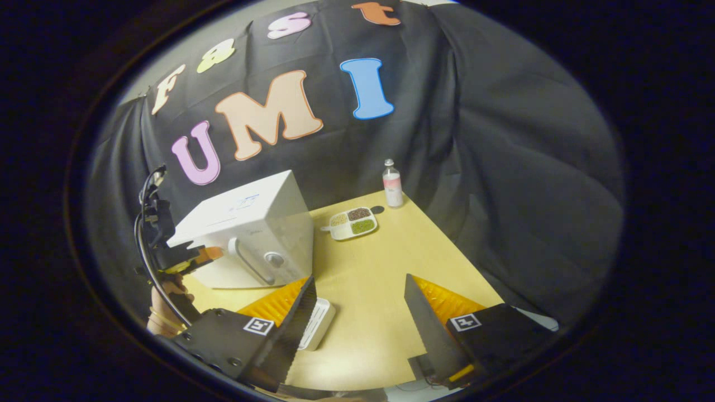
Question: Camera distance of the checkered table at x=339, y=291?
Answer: No checkered table in view, so I can't say.

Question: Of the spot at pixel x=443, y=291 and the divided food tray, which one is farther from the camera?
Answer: The divided food tray

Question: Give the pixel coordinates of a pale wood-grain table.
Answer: x=380, y=279

